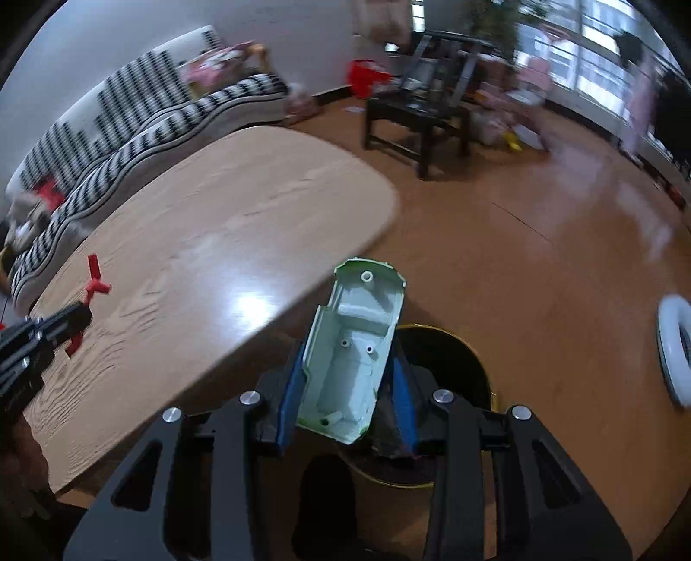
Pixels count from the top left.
Input: What depth would a depth sensor at the camera report for the pale green plastic shell at (x=352, y=345)? Give it in centimeters. Number only.
Output: 10.8
Input: What depth would a depth sensor at the camera report for the dark low table at (x=415, y=121)? Give it in centimeters. Number only.
Output: 88.2
Input: What depth would a depth sensor at the camera report for the spot at pixel (x=423, y=286)? Give it in centimeters. Number only.
Output: 72.7
Input: What depth would a depth sensor at the camera report for the spot at pixel (x=460, y=277)? Give it in centimeters. Number only.
Output: 72.7
Input: What depth would a depth sensor at the camera report for the spot at pixel (x=474, y=212)? Give it in centimeters. Number only.
Output: 87.3
Input: What depth would a depth sensor at the camera report for the spot at pixel (x=349, y=368)? Give it in centimeters. Number only.
Output: 10.4
